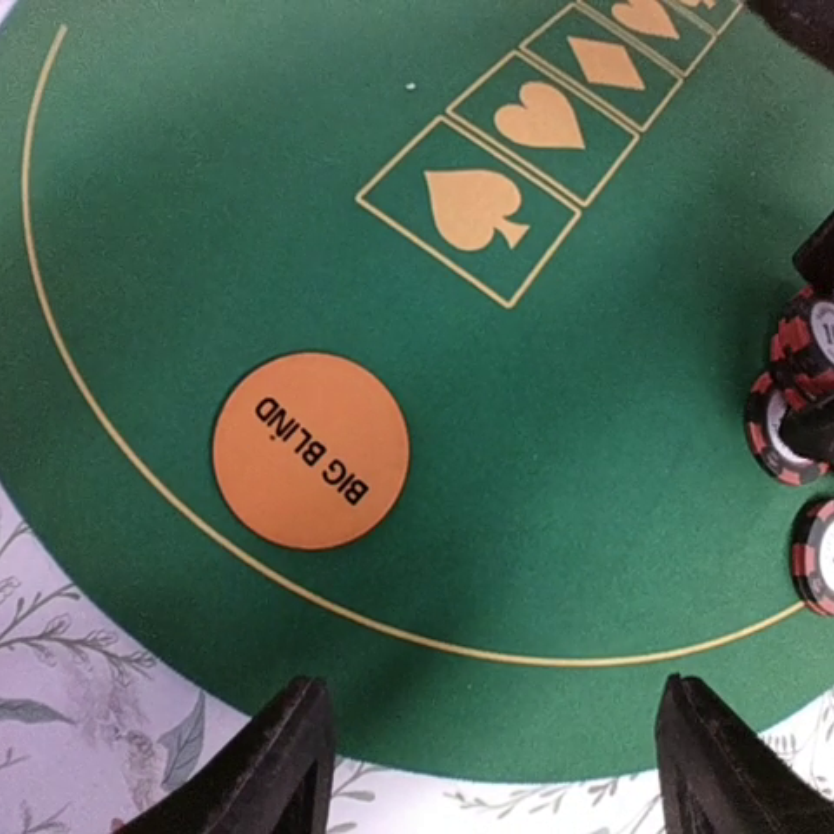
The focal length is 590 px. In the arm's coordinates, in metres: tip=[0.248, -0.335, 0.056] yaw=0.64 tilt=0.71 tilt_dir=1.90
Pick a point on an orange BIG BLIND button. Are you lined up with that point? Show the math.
Orange BIG BLIND button: at (310, 456)
Spot straight below the gripper: (446, 657)
Error right in the image ≈ -0.034 m
Error up in the image ≈ 0.049 m
Image right, in the arm's axes = (cos(yaw), sin(yaw)) = (cos(0.64), sin(0.64)) = (0.802, 0.597)
Image up, in the arm's axes = (-sin(yaw), cos(yaw)) = (-0.597, 0.802)
Move = error right * image right + error up * image up = -0.034 * (0.802, 0.597) + 0.049 * (-0.597, 0.802) = (-0.057, 0.019) m
New position = tip + move = (0.248, -0.335) + (-0.057, 0.019) = (0.191, -0.316) m
Length of the move = sqrt((-0.057)^2 + 0.019^2) = 0.060 m
Lined up (within 0.02 m)? 0.060 >= 0.02, so no
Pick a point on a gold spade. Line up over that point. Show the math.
Gold spade: at (475, 200)
Spot straight below the gripper: (446, 657)
Error right in the image ≈ 0.006 m
Error up in the image ≈ 0.127 m
Image right, in the arm's axes = (cos(yaw), sin(yaw)) = (cos(0.64), sin(0.64)) = (0.802, 0.597)
Image up, in the arm's axes = (-sin(yaw), cos(yaw)) = (-0.597, 0.802)
Move = error right * image right + error up * image up = 0.006 * (0.802, 0.597) + 0.127 * (-0.597, 0.802) = (-0.071, 0.105) m
New position = tip + move = (0.248, -0.335) + (-0.071, 0.105) = (0.177, -0.230) m
Length of the move = sqrt((-0.071)^2 + 0.105^2) = 0.127 m
Already lined up (within 0.02 m)? 0.127 >= 0.02, so no
